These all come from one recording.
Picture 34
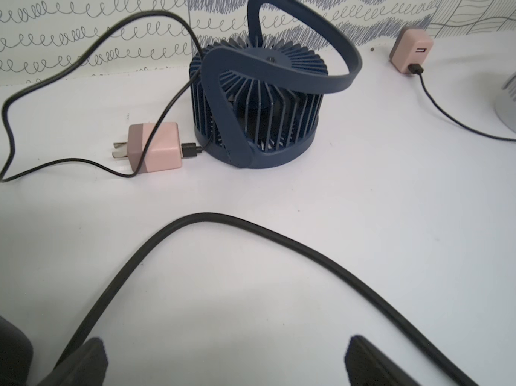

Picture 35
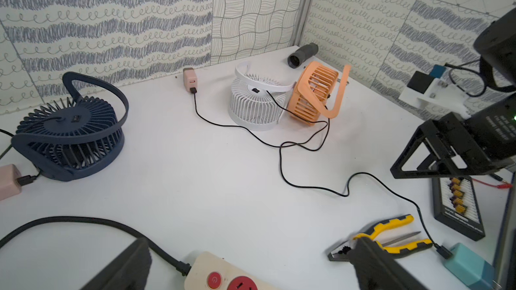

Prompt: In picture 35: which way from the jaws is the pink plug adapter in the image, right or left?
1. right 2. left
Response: 2.

